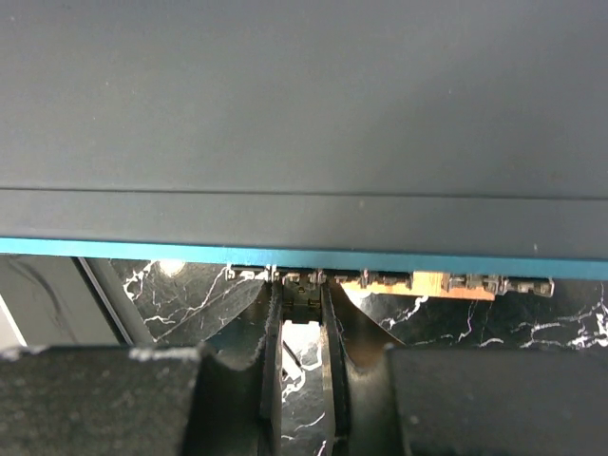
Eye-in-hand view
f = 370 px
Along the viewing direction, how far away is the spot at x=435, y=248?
10 cm.

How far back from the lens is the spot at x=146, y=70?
11 cm.

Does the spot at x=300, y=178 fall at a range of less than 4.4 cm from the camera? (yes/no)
No.

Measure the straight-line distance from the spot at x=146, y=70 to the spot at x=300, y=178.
6 cm.

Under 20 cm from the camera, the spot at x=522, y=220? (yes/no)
Yes.

